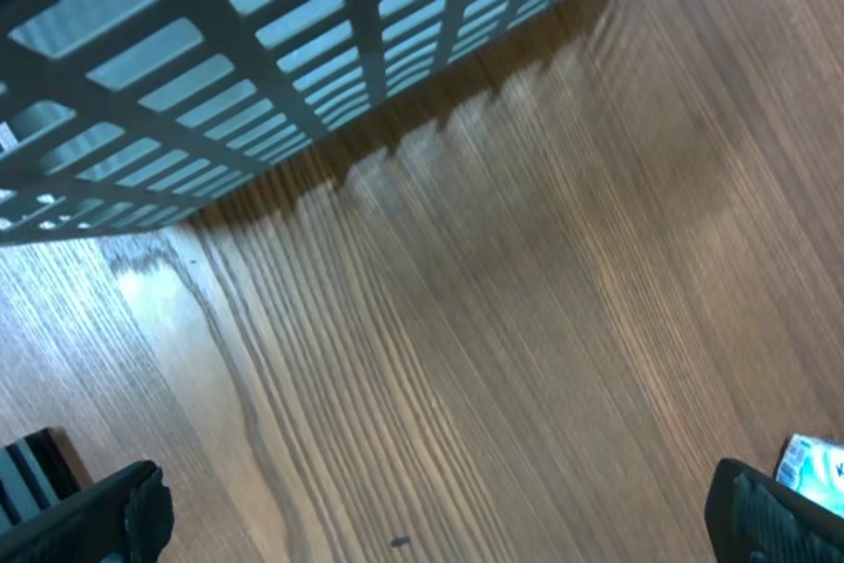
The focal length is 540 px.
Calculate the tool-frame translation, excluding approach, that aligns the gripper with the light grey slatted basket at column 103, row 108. 8.5cm to the left; 5.6cm up
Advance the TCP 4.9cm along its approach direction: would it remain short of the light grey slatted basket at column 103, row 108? Yes
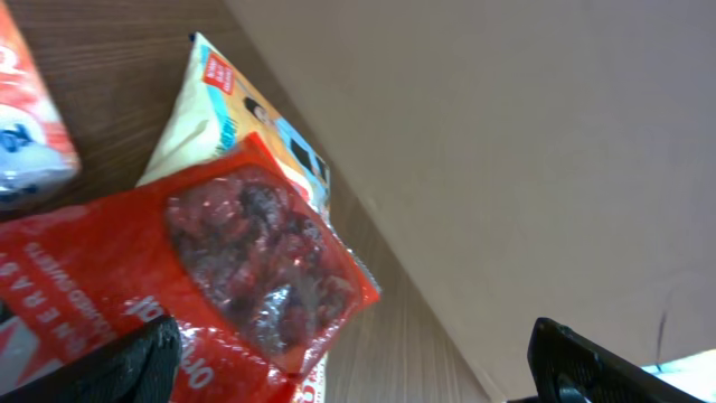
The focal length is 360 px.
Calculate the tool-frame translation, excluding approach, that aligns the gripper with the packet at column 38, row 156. 10.1cm to the left; 3.6cm up
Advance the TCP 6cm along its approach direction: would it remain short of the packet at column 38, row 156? No
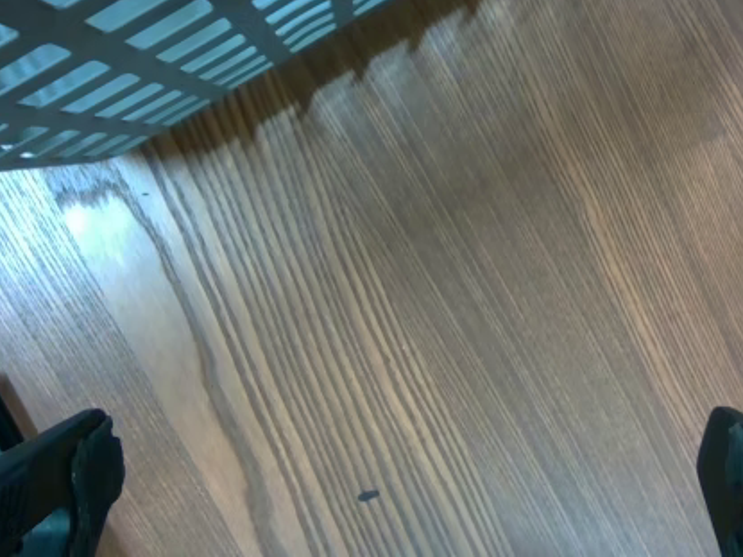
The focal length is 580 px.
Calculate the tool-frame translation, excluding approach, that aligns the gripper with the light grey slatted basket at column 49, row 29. 8.6cm to the left; 5.6cm up
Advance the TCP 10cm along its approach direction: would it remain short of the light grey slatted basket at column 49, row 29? No
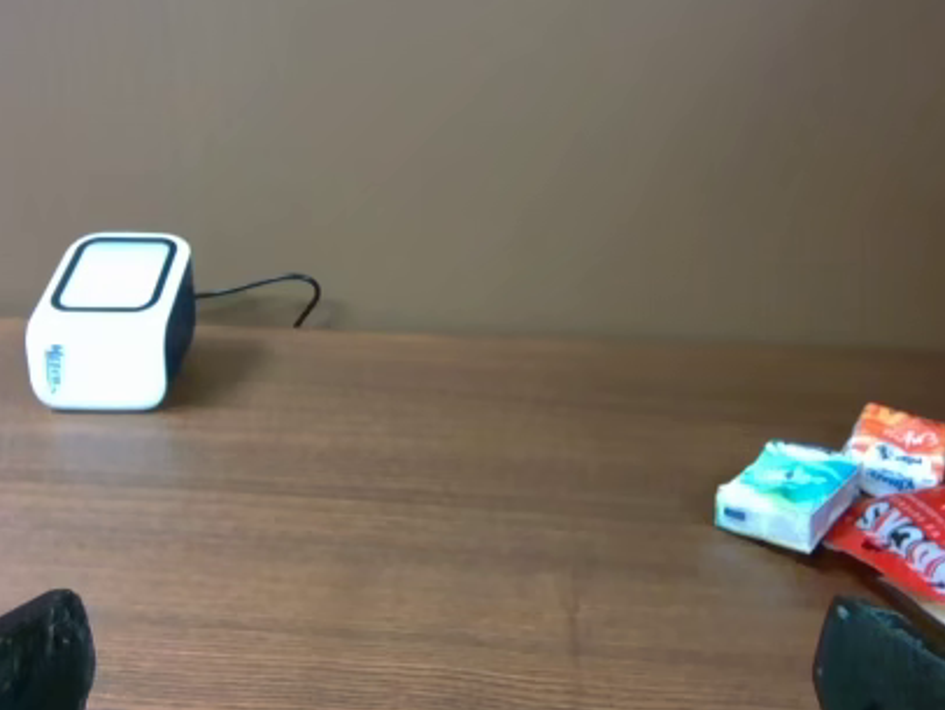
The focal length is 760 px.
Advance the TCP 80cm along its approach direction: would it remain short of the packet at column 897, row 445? No
